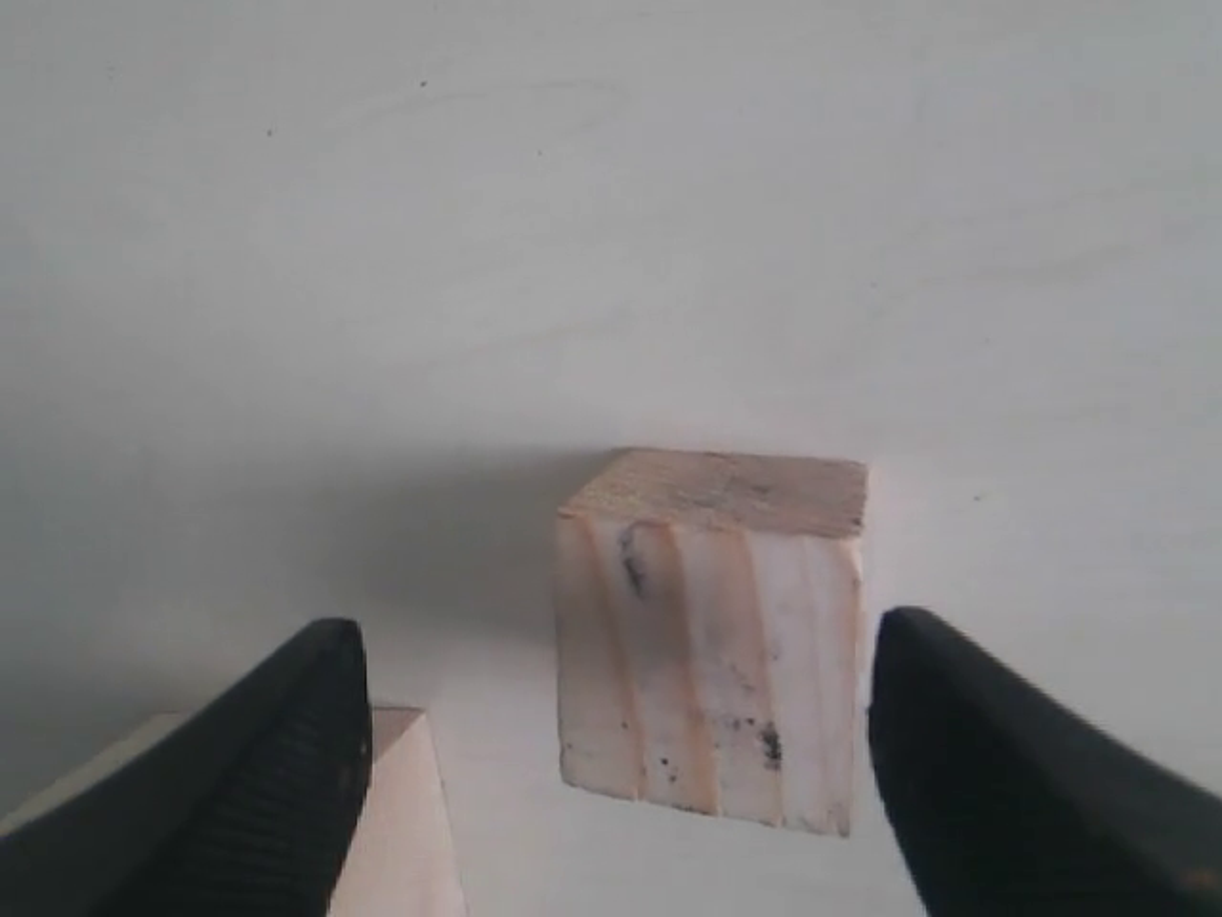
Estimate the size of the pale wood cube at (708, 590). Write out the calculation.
True size: about 6.7 cm
Endpoints: (697, 811), (715, 454)
Apparent size = sqrt((715 - 697)^2 + (811 - 454)^2) = 357 px
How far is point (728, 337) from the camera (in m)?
0.191
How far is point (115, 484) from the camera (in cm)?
24.6
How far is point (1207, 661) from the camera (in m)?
0.177
